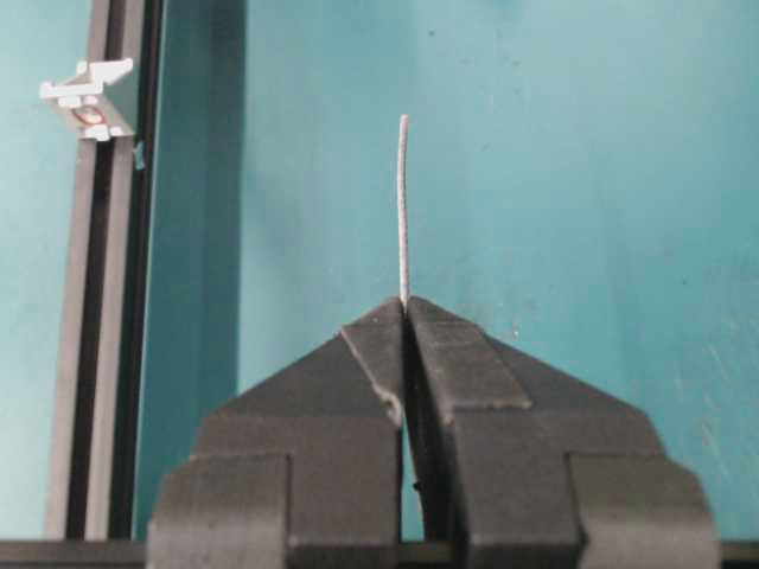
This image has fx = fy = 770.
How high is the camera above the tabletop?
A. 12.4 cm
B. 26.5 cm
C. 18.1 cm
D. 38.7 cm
B. 26.5 cm

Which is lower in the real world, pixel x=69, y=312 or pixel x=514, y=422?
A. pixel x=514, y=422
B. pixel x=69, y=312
B. pixel x=69, y=312

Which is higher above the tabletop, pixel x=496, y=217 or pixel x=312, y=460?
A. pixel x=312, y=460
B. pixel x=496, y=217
A. pixel x=312, y=460

